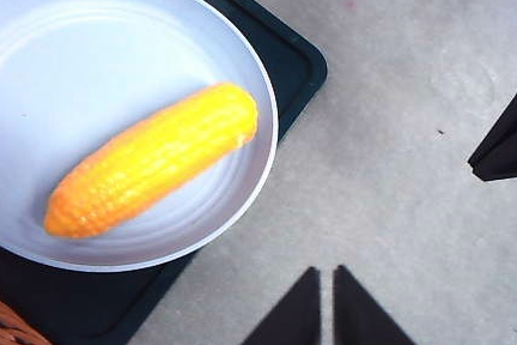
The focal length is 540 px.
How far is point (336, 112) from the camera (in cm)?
42.5
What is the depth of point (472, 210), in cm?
43.1
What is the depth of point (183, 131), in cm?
33.3
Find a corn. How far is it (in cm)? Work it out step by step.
Location: (168, 149)
Endpoints: (46, 228), (249, 95)
Size in the image = √((249 - 46)² + (228 - 95)²) = 243 px
True size ≈ 14.4 cm
Distance from the camera = focal length · true size / size in the image = 540 · 14.4 / 243 = 32.0 cm
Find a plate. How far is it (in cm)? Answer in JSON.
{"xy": [70, 54], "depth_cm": 36.3}
